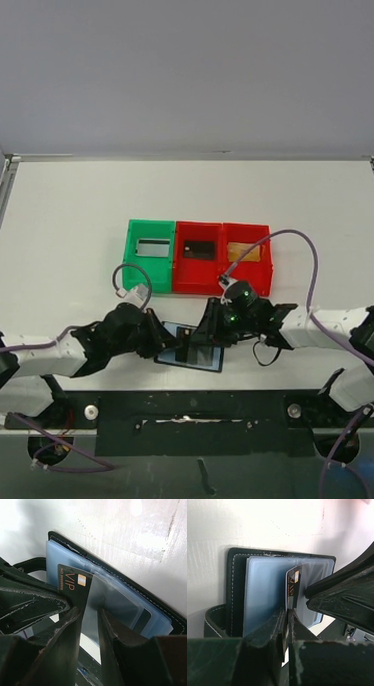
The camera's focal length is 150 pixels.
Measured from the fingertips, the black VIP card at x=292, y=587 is 2.3 centimeters away.
